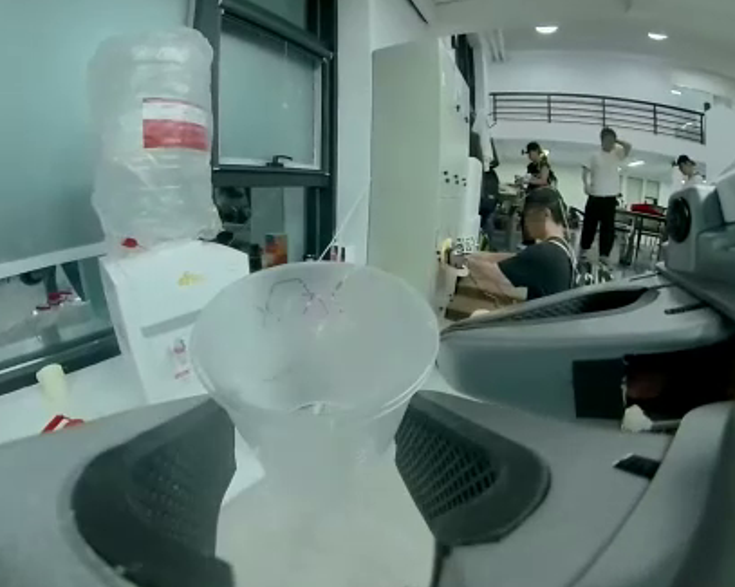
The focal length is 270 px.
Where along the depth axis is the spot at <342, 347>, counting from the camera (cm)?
10.9 cm
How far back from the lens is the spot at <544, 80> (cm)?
505.6 cm
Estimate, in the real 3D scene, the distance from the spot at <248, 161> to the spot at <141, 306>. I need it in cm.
102.1 cm
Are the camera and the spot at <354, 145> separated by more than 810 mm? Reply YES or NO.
YES
